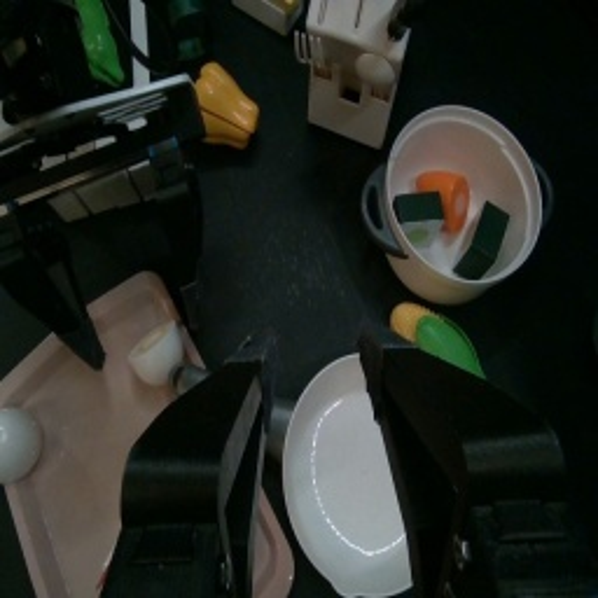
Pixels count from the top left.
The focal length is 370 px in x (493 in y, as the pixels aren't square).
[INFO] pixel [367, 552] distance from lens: 25.1 centimeters
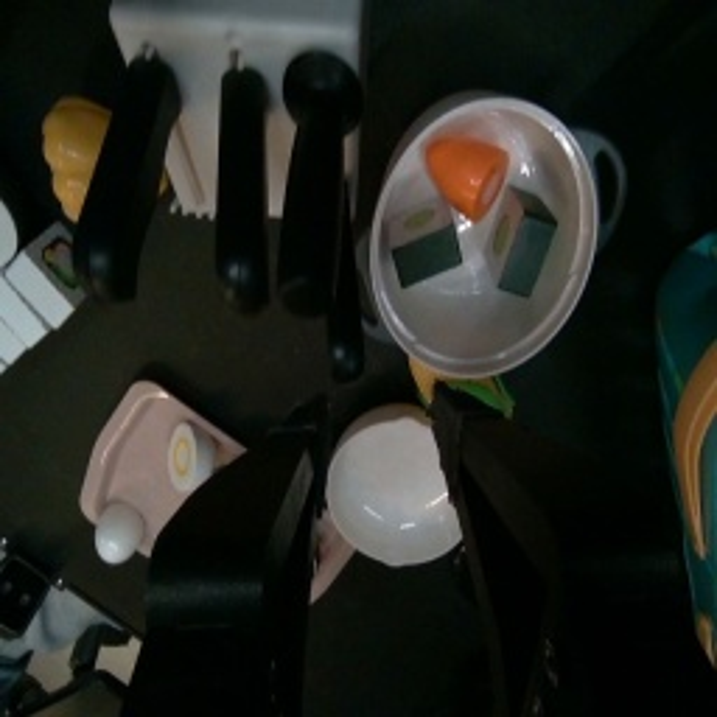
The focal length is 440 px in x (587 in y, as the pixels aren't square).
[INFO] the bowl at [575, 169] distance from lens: 20.3 centimeters
